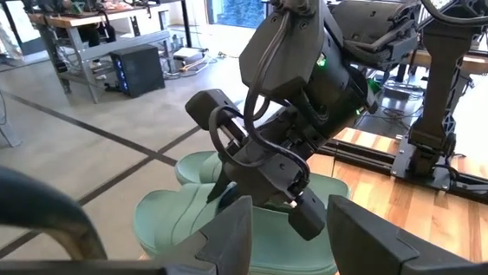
### Tell me the along-axis distance from the gripper's tips to the teal slide at (290, 260). Tell me briefly.
Looks like 5.9 inches.

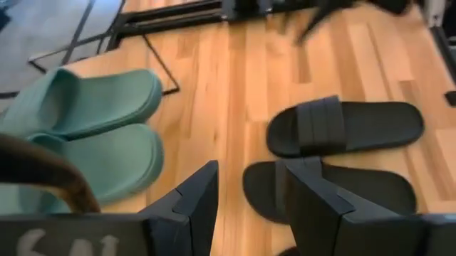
### Tell me the along-axis distance from the gripper's tips to the black slide at (326, 126). Tell me briefly.
Looks like 9.6 inches.

